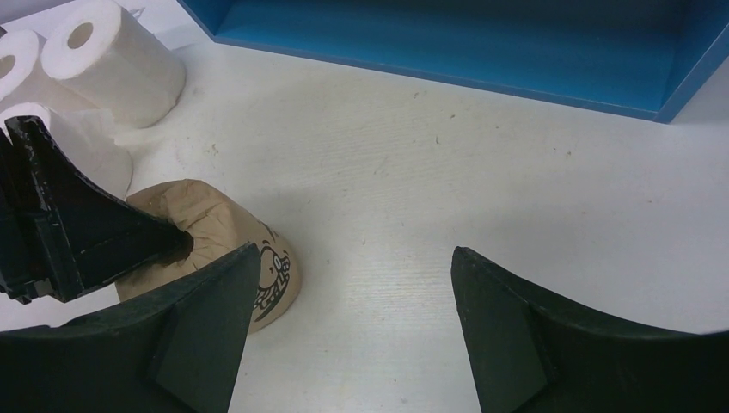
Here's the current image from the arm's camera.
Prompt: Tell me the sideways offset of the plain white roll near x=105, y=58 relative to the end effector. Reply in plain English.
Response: The lateral offset of the plain white roll near x=105, y=58 from the gripper fingertips is 10.5 inches left.

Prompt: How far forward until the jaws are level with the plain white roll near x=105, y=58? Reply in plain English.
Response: Along the tool axis, the plain white roll near x=105, y=58 sits beyond the tool tip by 11.3 inches.

